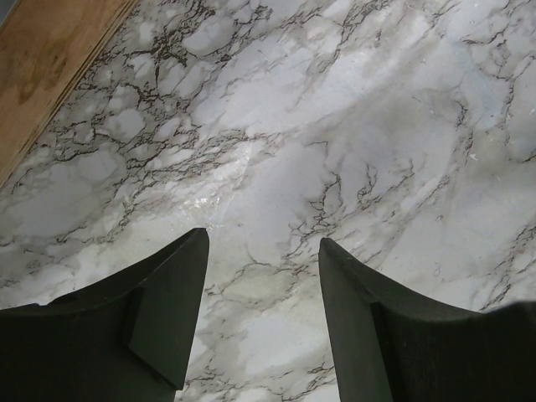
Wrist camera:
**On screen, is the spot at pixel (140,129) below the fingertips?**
no

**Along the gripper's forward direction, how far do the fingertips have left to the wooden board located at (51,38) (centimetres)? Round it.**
17

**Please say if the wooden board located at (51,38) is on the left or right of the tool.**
left

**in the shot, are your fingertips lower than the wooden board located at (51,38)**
yes

